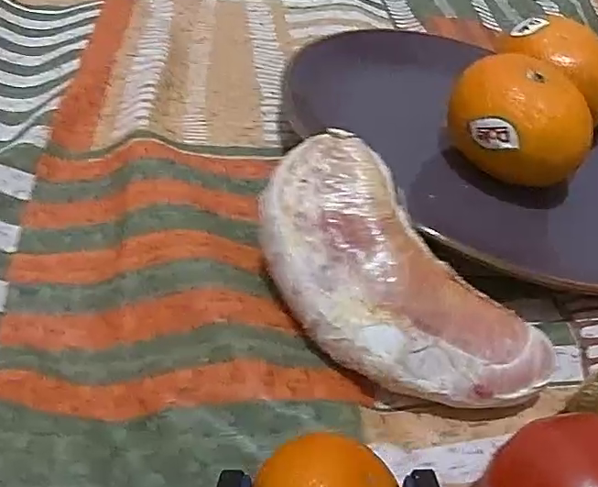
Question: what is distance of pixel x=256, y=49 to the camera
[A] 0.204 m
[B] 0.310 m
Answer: [B]

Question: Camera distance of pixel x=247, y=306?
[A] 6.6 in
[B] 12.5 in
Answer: [A]

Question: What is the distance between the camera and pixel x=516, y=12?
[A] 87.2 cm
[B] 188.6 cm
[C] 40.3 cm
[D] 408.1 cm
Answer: [C]

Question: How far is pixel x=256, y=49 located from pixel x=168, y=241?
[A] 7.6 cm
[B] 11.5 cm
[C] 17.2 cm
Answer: [C]

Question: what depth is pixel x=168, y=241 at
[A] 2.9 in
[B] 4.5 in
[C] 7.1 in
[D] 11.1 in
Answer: [C]

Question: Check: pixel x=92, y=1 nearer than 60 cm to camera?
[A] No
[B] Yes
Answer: [B]

